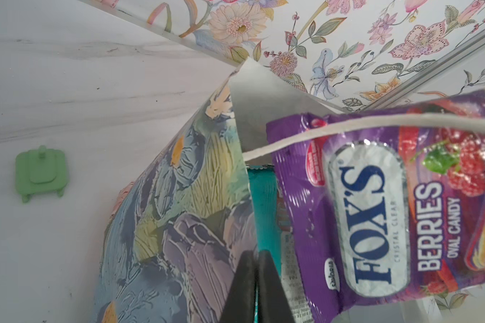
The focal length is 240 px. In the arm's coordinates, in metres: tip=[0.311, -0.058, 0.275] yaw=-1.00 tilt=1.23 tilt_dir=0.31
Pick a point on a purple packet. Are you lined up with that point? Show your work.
Purple packet: at (381, 216)
Going straight down, the gripper lands at: (227, 276)
Offset right in the picture ≈ 0.063 m
Offset up in the picture ≈ 0.024 m
Picture right, in the arm's axes = (cos(yaw), sin(yaw)) = (cos(-1.00), sin(-1.00)) = (0.540, -0.841)
Picture up, in the arm's axes = (-sin(yaw), cos(yaw)) = (0.841, 0.540)
Move = offset right × picture right + offset up × picture up = 0.063 × (0.540, -0.841) + 0.024 × (0.841, 0.540) = (0.054, -0.040) m
New position = tip + move = (0.311, -0.058) + (0.054, -0.040) = (0.365, -0.098) m
Length of the move = √(0.054² + (-0.040)²) = 0.067 m
Lined up (within 0.02 m)? 0.067 ≥ 0.02, so no
